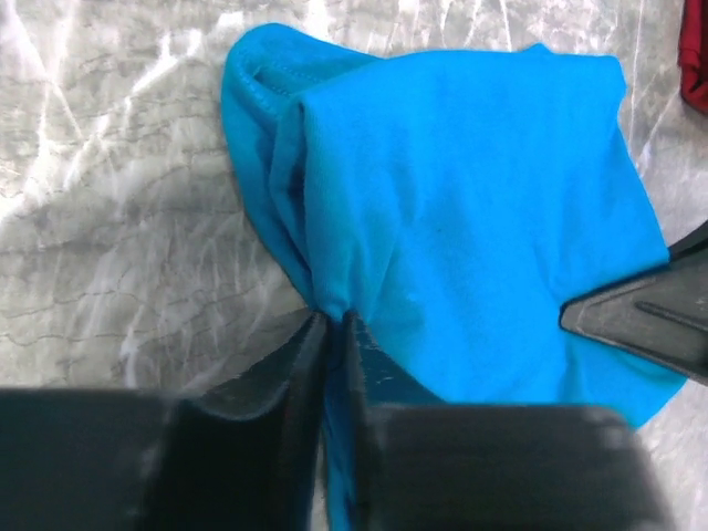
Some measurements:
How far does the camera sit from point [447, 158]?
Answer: 167 mm
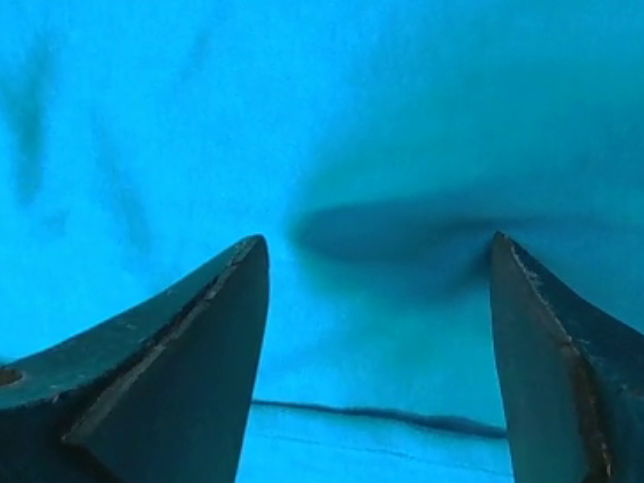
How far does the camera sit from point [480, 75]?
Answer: 133 mm
